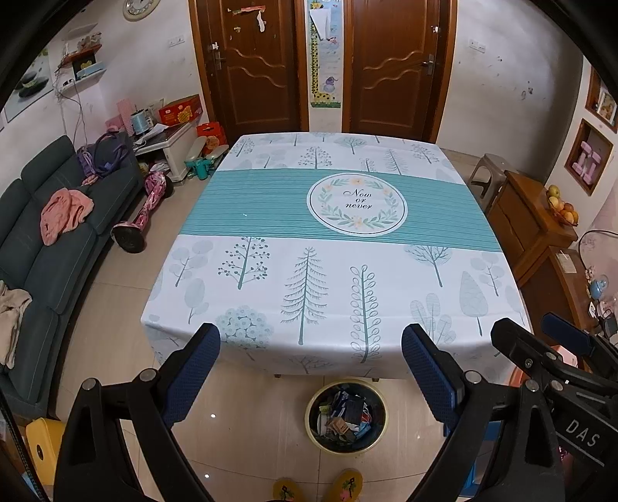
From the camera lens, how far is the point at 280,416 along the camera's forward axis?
755 millimetres

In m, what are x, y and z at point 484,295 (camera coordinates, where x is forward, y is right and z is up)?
(0.314, 0.292, -0.056)

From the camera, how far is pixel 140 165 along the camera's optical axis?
1563 mm

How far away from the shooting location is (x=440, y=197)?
1.537 feet

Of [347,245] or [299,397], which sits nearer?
[347,245]

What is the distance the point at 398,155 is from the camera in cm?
58.3

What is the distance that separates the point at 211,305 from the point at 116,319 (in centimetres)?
114.8

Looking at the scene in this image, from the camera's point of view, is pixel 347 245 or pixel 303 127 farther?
pixel 303 127

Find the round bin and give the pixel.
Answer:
(347, 416)

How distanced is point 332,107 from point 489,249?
1.842 metres

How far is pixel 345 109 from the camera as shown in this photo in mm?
1703

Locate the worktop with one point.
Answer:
(340, 278)

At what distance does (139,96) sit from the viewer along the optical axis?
143.6 cm

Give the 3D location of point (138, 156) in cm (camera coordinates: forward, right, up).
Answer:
(153.7, -147.6, 91.1)

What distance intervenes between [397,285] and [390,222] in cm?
13.5

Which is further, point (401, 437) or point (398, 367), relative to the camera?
point (401, 437)

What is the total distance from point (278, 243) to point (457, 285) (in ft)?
1.000

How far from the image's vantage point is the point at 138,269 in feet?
3.877

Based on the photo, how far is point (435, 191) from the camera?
0.481 metres
